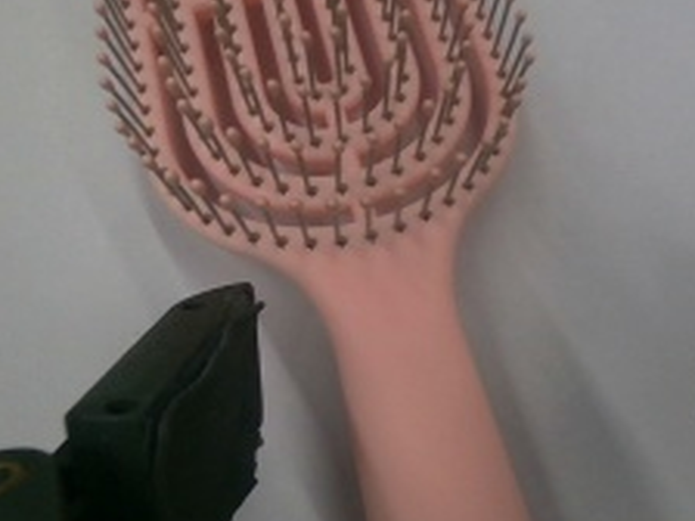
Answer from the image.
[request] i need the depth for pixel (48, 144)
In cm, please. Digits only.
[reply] 14.1
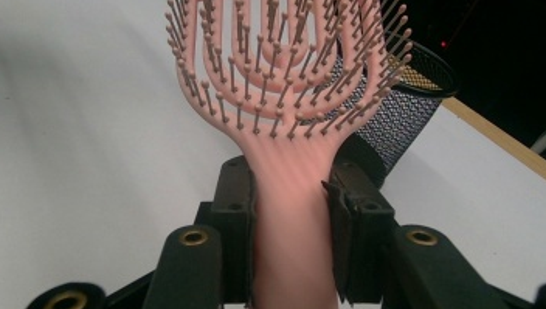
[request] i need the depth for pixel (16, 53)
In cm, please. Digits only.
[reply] 27.1
